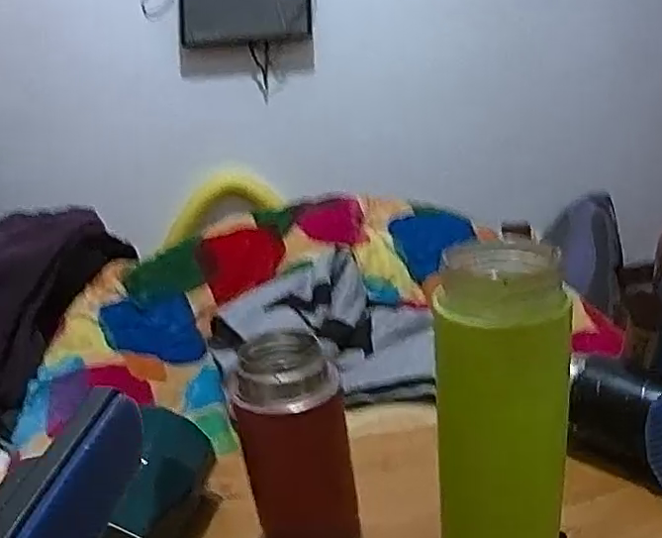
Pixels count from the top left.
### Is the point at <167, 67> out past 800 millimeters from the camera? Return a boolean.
true

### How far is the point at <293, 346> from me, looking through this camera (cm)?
31.8 centimeters

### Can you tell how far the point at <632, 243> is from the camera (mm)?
2200 millimeters

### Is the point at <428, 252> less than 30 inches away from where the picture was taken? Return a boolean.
false

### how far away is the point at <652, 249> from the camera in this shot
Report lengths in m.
2.215 meters

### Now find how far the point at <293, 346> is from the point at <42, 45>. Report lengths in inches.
71.6 inches

